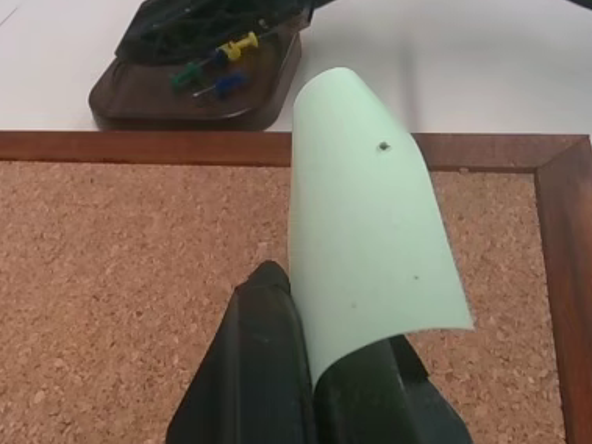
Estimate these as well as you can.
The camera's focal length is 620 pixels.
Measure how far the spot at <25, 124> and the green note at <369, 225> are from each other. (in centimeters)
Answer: 25.3 cm
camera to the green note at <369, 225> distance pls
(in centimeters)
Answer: 7.9 cm
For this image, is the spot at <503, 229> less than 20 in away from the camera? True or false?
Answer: true
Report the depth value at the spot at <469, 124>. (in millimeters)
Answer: 240 mm
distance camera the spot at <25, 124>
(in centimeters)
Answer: 28.5 cm
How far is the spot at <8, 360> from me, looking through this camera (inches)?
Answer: 6.8 in
